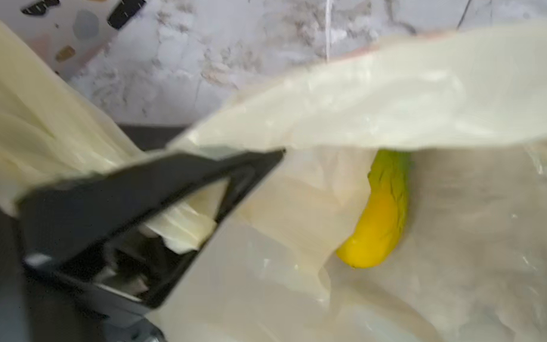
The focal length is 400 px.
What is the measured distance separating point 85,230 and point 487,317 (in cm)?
25.6

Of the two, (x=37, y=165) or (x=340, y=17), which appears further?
(x=340, y=17)

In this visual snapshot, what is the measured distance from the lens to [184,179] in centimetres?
13.0

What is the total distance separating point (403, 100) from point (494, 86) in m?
0.019

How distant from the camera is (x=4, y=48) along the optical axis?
118mm

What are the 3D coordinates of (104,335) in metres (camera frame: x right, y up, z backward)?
(-0.057, -0.053, -0.145)

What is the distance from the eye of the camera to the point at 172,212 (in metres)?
0.132

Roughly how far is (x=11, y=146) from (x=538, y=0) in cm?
39.1

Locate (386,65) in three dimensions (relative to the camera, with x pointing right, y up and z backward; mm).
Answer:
(26, 22, -88)

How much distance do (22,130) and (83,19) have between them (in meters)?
0.546

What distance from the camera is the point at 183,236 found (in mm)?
136

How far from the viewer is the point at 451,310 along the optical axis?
0.879 feet

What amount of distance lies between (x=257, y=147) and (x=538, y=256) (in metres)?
0.240

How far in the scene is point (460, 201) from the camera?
11.59 inches

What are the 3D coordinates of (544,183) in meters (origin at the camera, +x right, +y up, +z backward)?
(0.203, -0.008, -0.272)

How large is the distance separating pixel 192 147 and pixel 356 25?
0.321 m

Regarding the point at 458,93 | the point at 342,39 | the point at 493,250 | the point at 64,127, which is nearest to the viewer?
the point at 458,93

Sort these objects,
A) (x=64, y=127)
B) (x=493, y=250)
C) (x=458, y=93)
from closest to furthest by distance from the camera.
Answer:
(x=458, y=93) → (x=64, y=127) → (x=493, y=250)

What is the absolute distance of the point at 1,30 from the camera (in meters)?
0.120

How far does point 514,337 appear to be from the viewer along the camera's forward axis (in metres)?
0.244

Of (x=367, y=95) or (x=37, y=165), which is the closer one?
(x=367, y=95)

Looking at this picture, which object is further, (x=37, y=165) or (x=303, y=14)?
(x=303, y=14)

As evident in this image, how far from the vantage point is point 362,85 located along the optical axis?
93 millimetres
